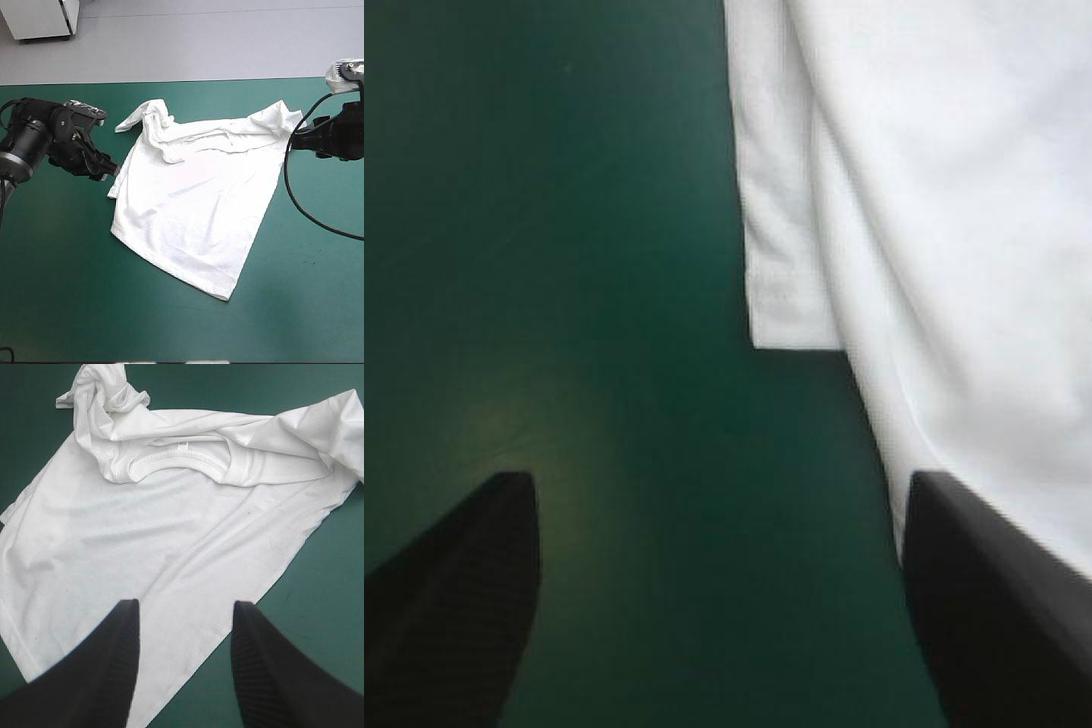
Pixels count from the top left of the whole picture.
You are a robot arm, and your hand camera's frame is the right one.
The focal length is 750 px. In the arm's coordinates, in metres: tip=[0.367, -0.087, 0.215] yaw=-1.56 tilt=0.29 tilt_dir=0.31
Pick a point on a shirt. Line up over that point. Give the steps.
Shirt: pixel (786, 288)
Where the gripper would land: (757, 387)
Offset right in the image ≈ 0.010 m
Offset up in the image ≈ 0.033 m
Image right, in the arm's axes = (cos(yaw), sin(yaw)) = (cos(-1.56), sin(-1.56)) = (0.011, -1.000)
Image up, in the arm's axes = (-sin(yaw), cos(yaw)) = (1.000, 0.011)
Move = offset right · image right + offset up · image up = 0.010 · (0.011, -1.000) + 0.033 · (1.000, 0.011) = (0.033, -0.010) m
New position = tip + move = (0.367, -0.087) + (0.033, -0.010) = (0.400, -0.097) m
Length of the move = √(0.033² + (-0.010)²) = 0.034 m
Lined up before moving (within 0.02 m)? 0.034 ≥ 0.02, so no
